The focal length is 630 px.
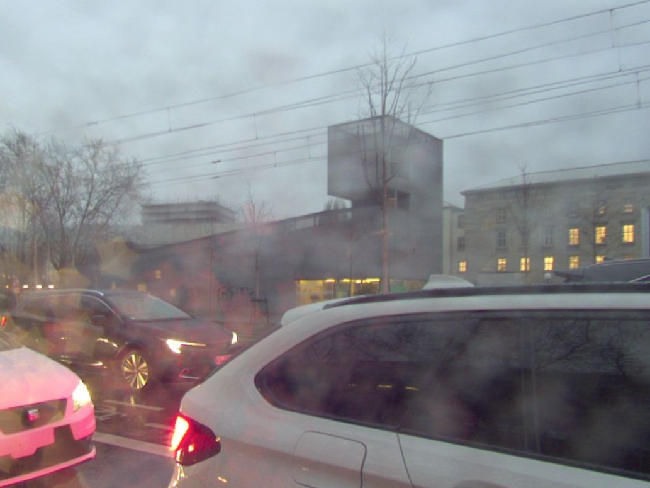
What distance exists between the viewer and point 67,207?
67.4m

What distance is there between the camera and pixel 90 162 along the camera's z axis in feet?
248

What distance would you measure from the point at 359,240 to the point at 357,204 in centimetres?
507

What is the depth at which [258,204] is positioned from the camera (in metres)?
26.4

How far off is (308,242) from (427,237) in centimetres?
906

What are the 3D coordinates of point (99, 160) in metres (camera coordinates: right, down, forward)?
(-28.24, -10.31, 76.06)

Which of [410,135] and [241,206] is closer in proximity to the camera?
[410,135]

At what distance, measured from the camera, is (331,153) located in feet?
153

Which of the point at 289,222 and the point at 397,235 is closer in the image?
the point at 397,235

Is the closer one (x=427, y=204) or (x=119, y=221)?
(x=427, y=204)

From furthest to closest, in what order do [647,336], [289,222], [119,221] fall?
[119,221] > [289,222] > [647,336]

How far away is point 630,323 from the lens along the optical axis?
1.90m

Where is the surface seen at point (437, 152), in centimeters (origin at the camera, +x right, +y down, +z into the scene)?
(835, -684, 5151)

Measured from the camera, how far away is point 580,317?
191 centimetres

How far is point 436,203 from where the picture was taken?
5107cm

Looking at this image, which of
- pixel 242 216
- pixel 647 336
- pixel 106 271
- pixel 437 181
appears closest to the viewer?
pixel 647 336

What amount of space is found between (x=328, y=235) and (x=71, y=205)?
124 feet

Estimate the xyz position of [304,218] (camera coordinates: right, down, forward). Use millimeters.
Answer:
(-1628, -1864, 47307)

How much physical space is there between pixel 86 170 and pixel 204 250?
3005 cm

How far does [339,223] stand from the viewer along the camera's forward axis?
4580cm

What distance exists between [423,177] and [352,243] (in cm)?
827

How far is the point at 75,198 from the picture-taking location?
68979 millimetres

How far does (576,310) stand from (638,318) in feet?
0.49
